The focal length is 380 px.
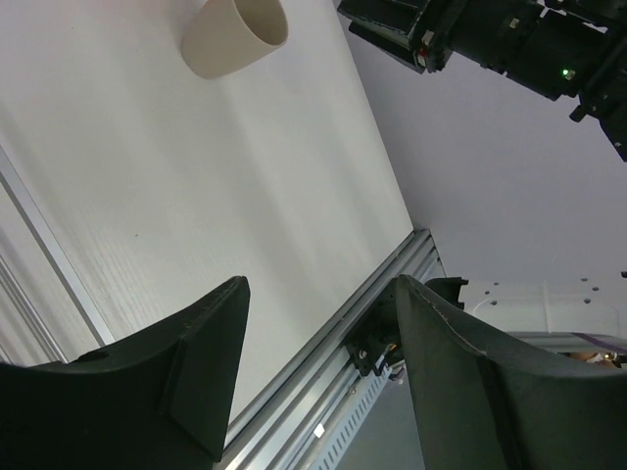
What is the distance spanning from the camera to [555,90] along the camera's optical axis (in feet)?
0.985

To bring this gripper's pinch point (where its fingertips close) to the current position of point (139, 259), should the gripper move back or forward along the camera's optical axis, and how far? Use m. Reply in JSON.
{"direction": "forward", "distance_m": 0.197}

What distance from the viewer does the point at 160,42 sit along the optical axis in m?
0.404

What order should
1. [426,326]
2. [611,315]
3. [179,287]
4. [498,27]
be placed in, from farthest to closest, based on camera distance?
[611,315] → [179,287] → [498,27] → [426,326]

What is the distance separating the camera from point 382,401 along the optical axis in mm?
602

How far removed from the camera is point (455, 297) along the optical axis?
53.0 cm

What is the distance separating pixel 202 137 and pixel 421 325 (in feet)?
1.240

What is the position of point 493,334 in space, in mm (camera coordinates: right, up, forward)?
(40, -23, 88)

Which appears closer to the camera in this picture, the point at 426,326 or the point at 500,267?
the point at 426,326

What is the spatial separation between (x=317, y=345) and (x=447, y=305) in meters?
0.429

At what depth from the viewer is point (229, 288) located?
12.8 cm

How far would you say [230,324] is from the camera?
123mm

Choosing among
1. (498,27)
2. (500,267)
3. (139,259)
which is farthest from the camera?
(500,267)

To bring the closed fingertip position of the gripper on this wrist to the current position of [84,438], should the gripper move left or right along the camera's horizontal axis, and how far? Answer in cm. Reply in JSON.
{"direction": "left", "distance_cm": 3.5}

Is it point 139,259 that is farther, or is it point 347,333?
point 347,333

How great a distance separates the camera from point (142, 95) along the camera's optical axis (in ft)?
1.238

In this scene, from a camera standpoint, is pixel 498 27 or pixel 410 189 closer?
pixel 498 27

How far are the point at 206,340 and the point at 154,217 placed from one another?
0.298m

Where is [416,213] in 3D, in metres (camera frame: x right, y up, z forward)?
(0.221, 0.049, 0.863)

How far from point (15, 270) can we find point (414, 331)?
0.966 ft

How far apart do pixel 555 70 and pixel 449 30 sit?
0.087 m

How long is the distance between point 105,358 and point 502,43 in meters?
0.342

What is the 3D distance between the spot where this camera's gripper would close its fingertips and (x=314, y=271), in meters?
0.386

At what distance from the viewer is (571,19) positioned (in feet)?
0.933

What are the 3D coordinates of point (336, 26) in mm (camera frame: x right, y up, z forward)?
(33, 388, 707)

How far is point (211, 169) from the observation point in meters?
0.427

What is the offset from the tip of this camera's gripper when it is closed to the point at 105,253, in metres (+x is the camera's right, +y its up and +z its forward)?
(-0.183, 0.004, 0.176)
